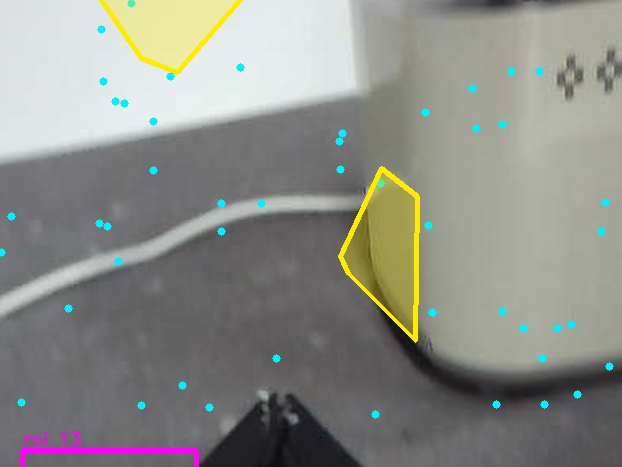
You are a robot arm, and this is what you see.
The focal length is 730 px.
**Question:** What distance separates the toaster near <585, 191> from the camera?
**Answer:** 26.4 cm

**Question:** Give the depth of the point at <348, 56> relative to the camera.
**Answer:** 78.9 cm

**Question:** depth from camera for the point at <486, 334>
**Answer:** 29.7 cm

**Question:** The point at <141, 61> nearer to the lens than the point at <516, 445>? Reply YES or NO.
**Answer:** NO

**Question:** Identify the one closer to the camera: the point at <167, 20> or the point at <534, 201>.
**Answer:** the point at <534, 201>

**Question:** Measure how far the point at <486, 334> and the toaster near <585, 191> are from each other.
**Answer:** 7.0 cm

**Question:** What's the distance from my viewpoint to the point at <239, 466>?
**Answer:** 10.0 cm

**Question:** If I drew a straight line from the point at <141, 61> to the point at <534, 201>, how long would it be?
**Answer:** 56.4 cm

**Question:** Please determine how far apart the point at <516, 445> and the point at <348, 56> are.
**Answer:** 56.3 cm

